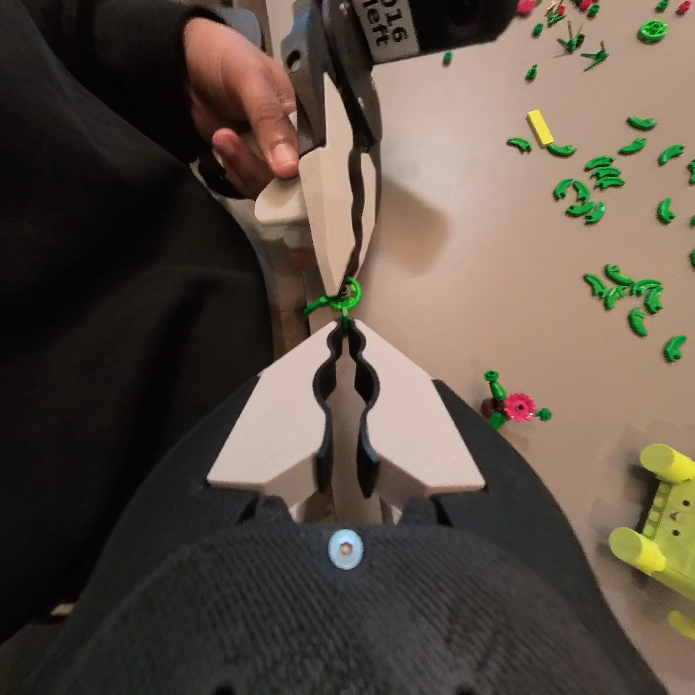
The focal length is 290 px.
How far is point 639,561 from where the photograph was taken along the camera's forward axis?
141mm

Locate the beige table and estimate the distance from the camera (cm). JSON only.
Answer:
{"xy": [470, 263], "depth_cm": 21.1}

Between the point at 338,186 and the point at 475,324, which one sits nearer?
the point at 338,186

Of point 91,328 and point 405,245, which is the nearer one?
point 91,328

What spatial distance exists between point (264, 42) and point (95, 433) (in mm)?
376

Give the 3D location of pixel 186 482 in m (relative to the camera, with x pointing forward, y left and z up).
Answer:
(0.064, 0.035, -0.030)

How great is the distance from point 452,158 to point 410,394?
0.744ft

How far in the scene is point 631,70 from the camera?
229 mm

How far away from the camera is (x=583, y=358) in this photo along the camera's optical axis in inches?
7.39

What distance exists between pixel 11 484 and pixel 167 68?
0.23 m

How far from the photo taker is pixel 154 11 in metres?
0.17

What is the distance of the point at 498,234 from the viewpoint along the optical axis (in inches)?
8.38

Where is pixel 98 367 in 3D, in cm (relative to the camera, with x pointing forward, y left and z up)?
(14.4, 12.3, -1.0)

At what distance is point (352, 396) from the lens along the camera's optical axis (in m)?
0.20

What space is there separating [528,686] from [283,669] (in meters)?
0.03

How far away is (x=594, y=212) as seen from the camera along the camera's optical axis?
205 mm

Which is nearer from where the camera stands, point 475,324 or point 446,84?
point 475,324

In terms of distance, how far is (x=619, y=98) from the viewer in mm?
225
